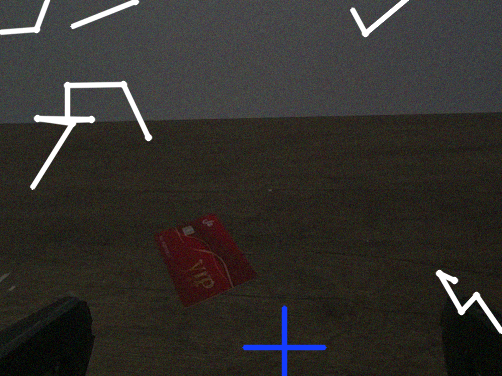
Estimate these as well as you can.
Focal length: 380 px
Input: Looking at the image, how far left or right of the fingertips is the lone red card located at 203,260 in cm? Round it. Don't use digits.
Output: Left: five centimetres.
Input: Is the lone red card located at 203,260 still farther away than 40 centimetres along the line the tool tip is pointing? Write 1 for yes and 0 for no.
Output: 0
